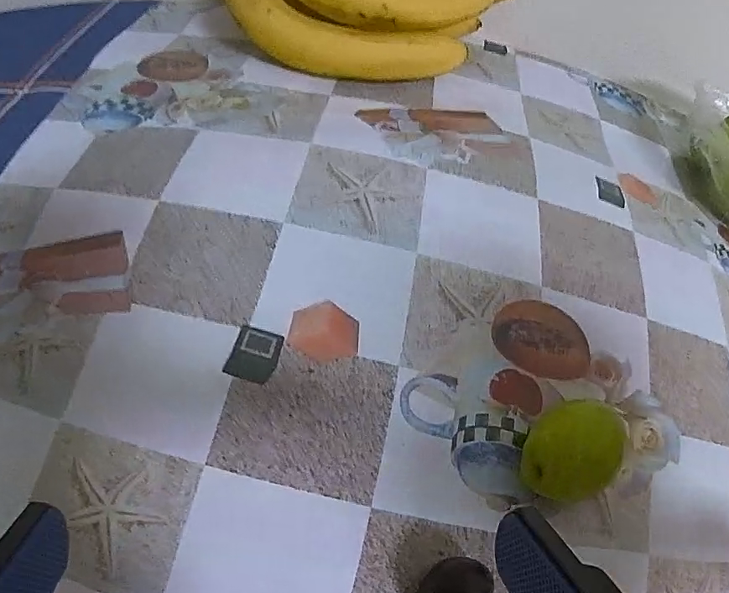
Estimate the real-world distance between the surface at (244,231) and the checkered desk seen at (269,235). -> about 1.3 centimetres
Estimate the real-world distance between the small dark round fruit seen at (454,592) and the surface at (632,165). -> about 30.6 centimetres
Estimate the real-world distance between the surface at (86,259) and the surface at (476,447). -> about 19.8 centimetres
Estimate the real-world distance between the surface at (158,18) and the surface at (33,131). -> about 16.0 centimetres
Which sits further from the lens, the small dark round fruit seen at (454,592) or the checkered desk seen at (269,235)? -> the checkered desk
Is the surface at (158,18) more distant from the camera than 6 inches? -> yes
